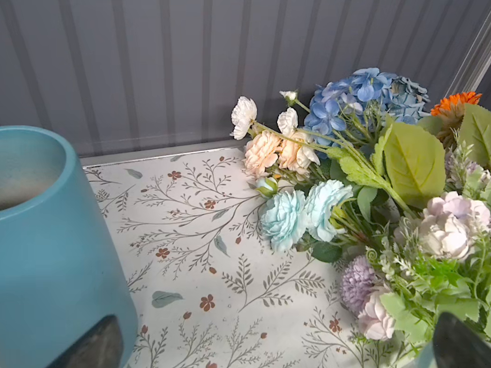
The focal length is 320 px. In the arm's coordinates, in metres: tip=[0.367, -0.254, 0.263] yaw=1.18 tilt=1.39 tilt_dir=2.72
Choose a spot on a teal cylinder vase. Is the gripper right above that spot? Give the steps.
Teal cylinder vase: at (20, 250)
Where the gripper would land: below the picture
Offset right in the picture ≈ -0.119 m
Offset up in the picture ≈ 0.055 m
Picture right, in the arm's axes = (cos(yaw), sin(yaw)) = (cos(1.18), sin(1.18)) = (0.381, 0.925)
Picture up, in the arm's axes = (-sin(yaw), cos(yaw)) = (-0.925, 0.381)
Move = offset right · picture right + offset up · picture up = -0.119 · (0.381, 0.925) + 0.055 · (-0.925, 0.381) = (-0.096, -0.089) m
New position = tip + move = (0.367, -0.254) + (-0.096, -0.089) = (0.271, -0.343) m
Distance to move = √((-0.096)² + (-0.089)²) = 0.131 m
Lined up (within 0.02 m)? 0.131 ≥ 0.02, so no
